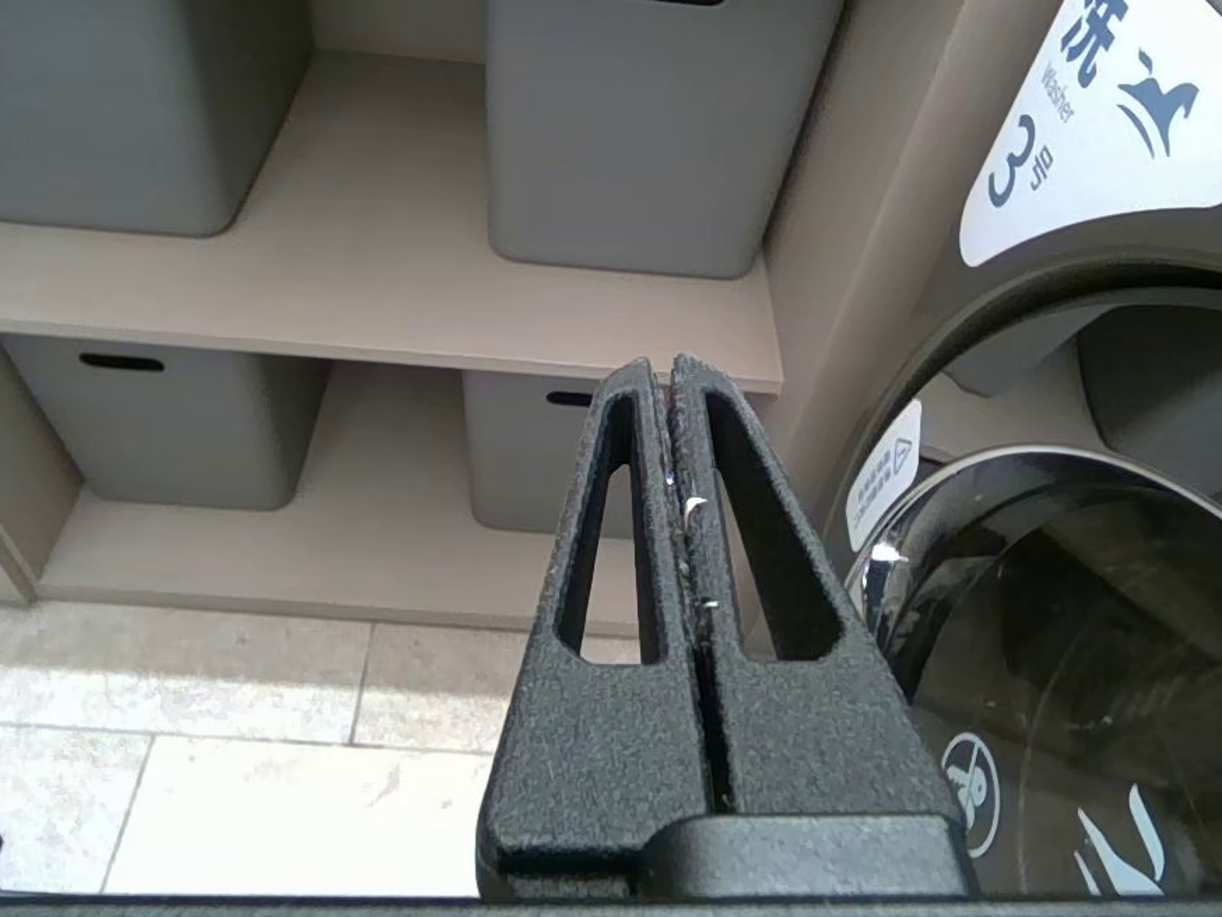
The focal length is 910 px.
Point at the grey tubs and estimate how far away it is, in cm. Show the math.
Pixel: (657, 91)
Endpoints: (485, 95), (813, 95)
Span in pixels = 813 − 485 = 328 px
True span ≈ 23.6 cm
Depth = focal length × true span / span in pixels = 910 × 23.6 / 328 = 65.5 cm
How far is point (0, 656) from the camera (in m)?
0.95
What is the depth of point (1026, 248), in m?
0.37
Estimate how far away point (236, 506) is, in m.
1.05
